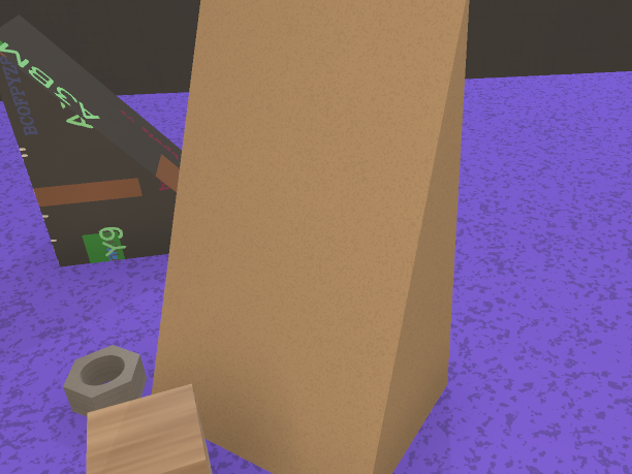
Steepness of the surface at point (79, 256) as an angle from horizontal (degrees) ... 90
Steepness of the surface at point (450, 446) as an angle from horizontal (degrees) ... 0
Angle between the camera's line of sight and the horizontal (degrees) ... 31
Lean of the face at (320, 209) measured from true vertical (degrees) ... 24
